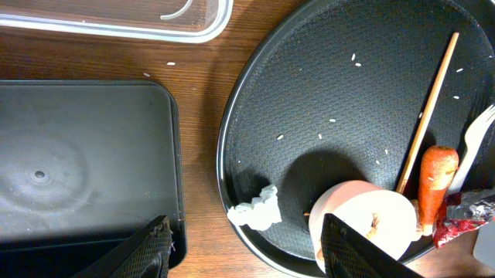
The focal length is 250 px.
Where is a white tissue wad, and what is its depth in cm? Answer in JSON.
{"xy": [258, 213], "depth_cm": 25.8}
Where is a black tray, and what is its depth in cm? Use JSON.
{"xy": [303, 87], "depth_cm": 24.9}
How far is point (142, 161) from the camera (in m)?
0.248
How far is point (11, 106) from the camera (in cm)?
21.3
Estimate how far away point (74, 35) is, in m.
0.205
